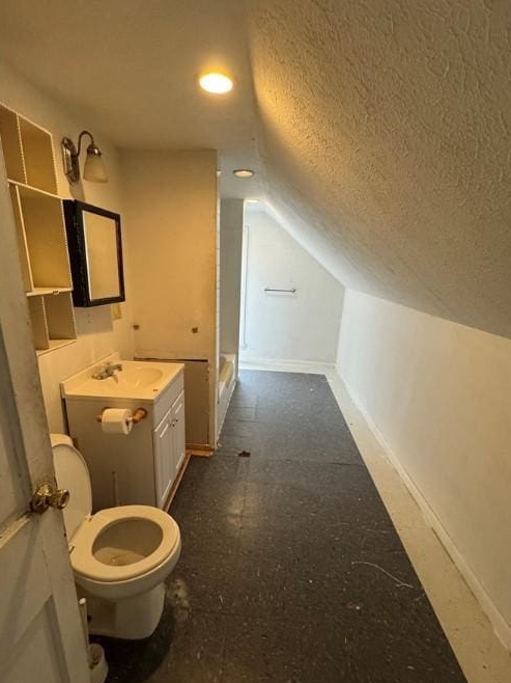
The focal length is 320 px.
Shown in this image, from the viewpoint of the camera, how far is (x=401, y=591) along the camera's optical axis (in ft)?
4.90

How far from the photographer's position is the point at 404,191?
3.33 ft

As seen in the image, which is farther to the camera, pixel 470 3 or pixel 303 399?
pixel 303 399

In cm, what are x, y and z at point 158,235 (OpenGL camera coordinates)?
(-69, 73, -228)

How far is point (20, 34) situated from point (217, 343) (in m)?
1.77

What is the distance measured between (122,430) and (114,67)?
4.86 feet

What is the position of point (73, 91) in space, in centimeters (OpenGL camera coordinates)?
(-80, 108, -146)

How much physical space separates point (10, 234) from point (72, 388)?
1.22 m

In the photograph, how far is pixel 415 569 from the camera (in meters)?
1.62

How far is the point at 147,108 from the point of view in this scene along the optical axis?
63.4 inches

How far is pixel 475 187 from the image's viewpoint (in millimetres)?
756

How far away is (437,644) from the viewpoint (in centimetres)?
128

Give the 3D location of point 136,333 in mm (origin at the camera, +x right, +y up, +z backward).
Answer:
(-917, 50, -2435)

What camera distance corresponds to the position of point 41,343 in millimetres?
1435

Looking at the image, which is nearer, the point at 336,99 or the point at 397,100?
the point at 397,100

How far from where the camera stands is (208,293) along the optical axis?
7.66ft

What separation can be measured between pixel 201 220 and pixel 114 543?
1958 millimetres

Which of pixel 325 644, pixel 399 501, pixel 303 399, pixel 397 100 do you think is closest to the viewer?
pixel 397 100

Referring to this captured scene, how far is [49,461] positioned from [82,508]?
2.56 feet

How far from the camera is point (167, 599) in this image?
1379 mm

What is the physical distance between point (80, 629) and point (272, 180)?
263 centimetres

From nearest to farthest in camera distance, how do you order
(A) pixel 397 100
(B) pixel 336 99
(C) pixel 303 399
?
(A) pixel 397 100
(B) pixel 336 99
(C) pixel 303 399

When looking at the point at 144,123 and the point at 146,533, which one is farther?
the point at 144,123
